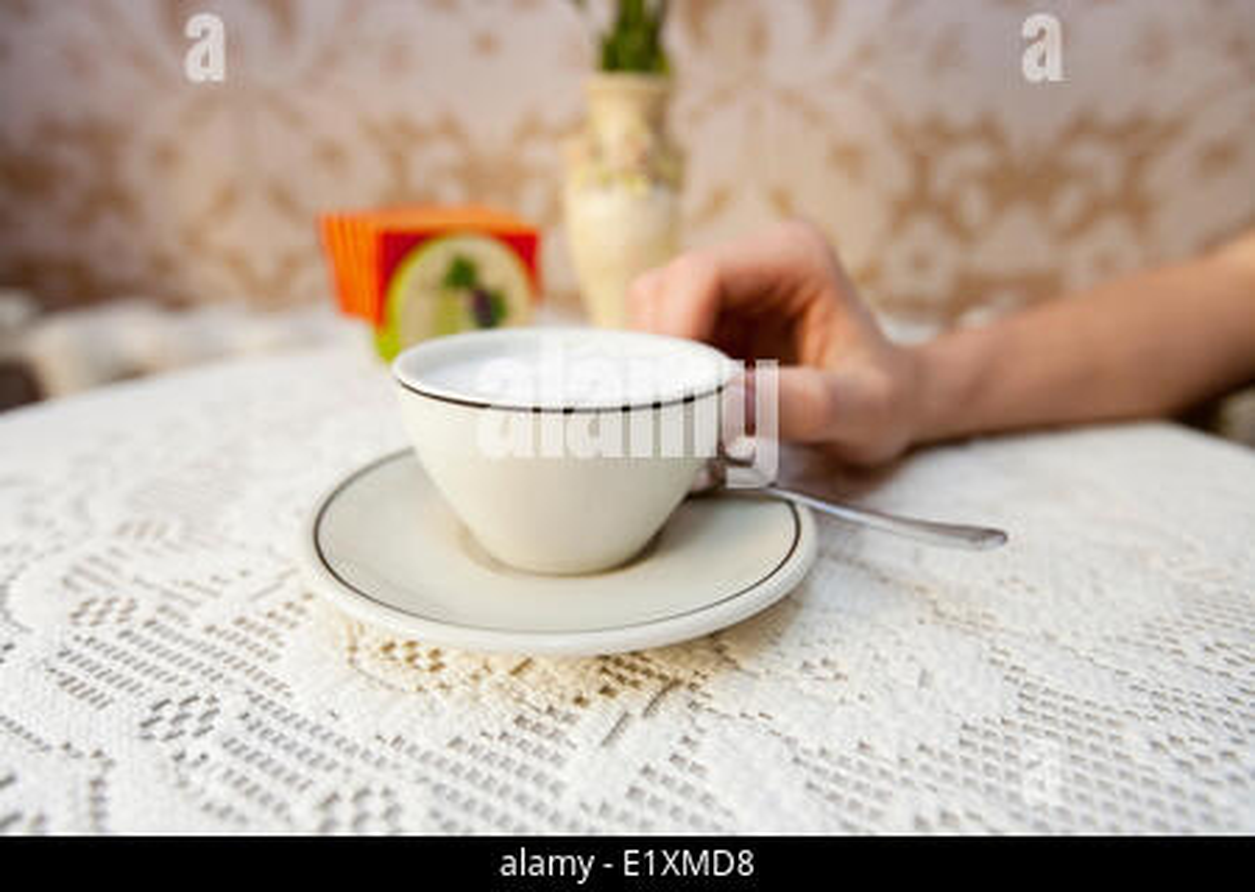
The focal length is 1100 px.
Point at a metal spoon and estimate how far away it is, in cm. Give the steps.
Position in the image: (863, 514)
Edges: (698, 475), (1002, 544)
Size in the image = √((1002 − 698)² + (544 − 475)²) = 312 px
True size ≈ 9.7 cm
Depth = focal length × true size / size in the image = 1100 × 9.7 / 312 = 34.2 cm
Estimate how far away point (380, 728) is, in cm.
26.8
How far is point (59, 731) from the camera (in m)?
0.263
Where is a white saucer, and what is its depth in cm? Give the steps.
Position in the image: (542, 614)
Edges: (302, 558), (799, 581)
Size in the image = √((799 − 302)² + (581 − 558)²) = 498 px
True size ≈ 14.1 cm
Depth = focal length × true size / size in the image = 1100 × 14.1 / 498 = 31.1 cm
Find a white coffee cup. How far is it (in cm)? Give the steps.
Position in the image: (561, 436)
Edges: (408, 433), (715, 441)
Size in the image = √((715 − 408)² + (441 − 433)²) = 307 px
True size ≈ 8.7 cm
Depth = focal length × true size / size in the image = 1100 × 8.7 / 307 = 31.2 cm
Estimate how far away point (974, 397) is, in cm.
47.5
